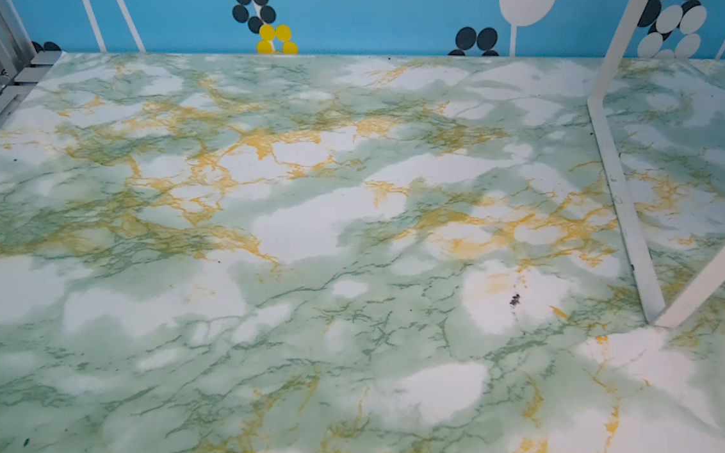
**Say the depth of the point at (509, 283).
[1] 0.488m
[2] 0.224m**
2

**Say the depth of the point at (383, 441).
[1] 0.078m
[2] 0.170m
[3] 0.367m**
2

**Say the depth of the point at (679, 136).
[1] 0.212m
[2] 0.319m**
2

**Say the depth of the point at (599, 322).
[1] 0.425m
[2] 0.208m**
2

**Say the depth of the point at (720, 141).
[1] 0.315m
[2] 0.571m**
1

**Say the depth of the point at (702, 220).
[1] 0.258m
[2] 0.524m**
1

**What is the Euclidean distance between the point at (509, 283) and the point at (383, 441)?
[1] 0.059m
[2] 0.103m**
2

